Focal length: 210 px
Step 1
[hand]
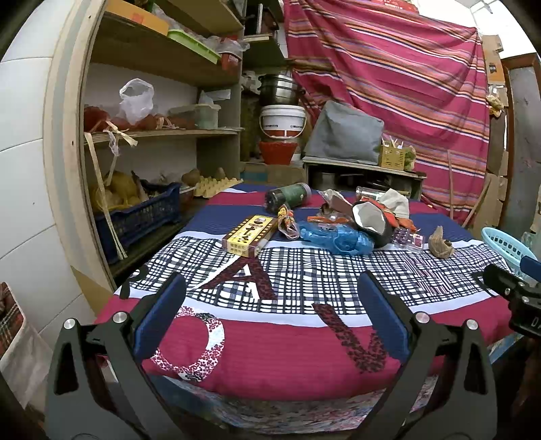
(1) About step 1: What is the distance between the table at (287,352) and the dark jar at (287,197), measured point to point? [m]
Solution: 0.373
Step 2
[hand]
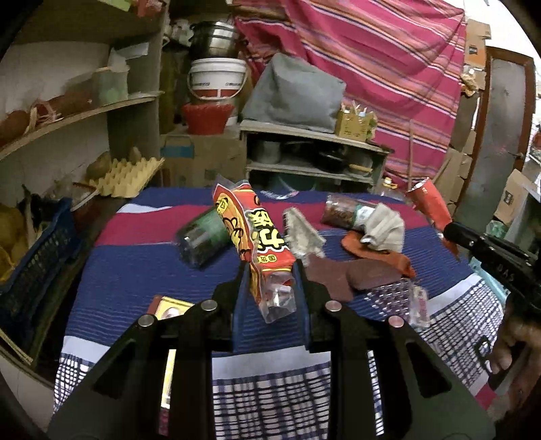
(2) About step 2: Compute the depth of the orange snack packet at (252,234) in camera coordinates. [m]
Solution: 0.141
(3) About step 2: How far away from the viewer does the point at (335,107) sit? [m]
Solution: 0.882
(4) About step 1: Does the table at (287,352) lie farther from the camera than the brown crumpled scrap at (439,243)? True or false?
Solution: false
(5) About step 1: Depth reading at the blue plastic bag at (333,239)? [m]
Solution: 0.319
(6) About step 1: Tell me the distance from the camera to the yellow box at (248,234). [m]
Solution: 0.346
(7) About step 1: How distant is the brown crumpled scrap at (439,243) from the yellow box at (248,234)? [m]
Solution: 0.349
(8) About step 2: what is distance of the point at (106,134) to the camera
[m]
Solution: 0.647
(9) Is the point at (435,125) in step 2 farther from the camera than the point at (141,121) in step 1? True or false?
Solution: true
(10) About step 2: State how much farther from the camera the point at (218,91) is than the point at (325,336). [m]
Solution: 0.817
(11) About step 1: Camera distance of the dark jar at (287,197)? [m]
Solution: 0.494
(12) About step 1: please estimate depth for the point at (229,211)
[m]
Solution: 0.502
